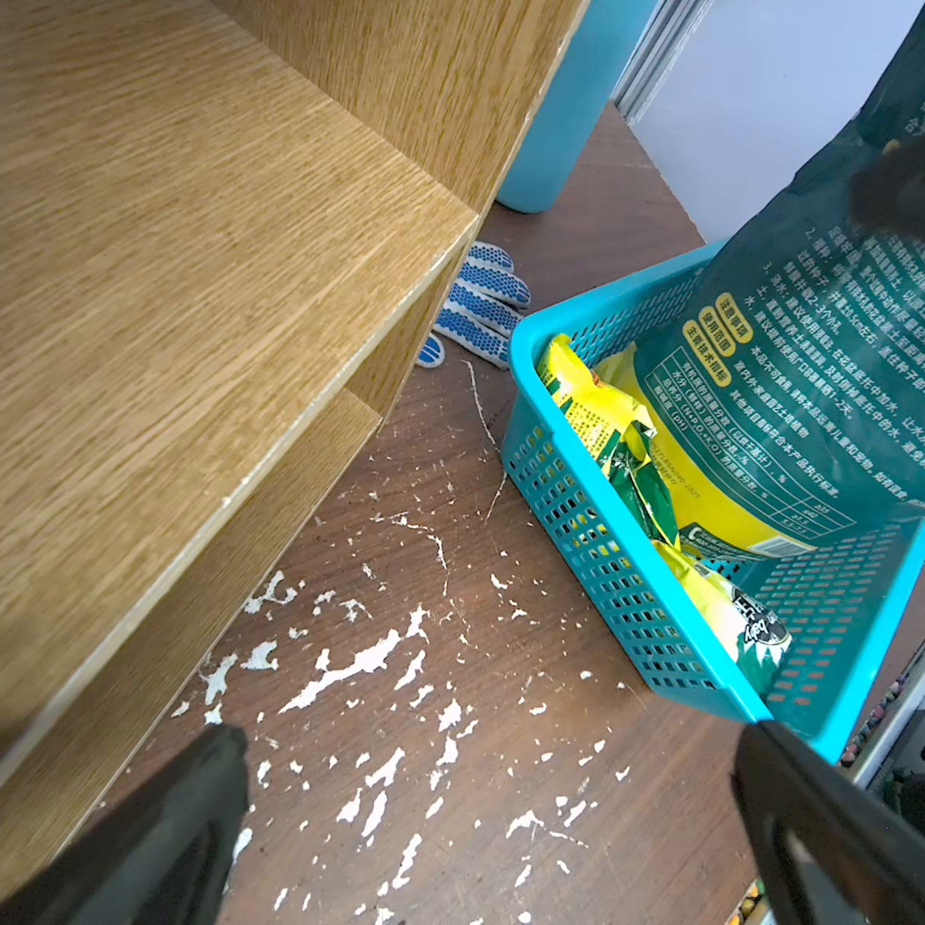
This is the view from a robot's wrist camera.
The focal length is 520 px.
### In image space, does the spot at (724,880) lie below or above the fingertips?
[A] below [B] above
[A]

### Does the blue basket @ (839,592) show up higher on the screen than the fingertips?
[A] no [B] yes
[B]

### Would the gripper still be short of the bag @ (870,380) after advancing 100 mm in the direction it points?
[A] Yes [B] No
[A]

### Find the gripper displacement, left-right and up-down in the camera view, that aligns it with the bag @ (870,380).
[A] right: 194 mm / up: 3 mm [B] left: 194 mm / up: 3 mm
[A]

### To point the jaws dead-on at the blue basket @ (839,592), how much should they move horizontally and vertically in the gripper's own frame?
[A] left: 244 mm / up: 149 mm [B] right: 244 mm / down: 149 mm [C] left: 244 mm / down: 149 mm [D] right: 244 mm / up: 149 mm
[B]

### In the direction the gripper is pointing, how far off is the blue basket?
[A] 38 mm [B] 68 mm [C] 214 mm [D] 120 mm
[C]

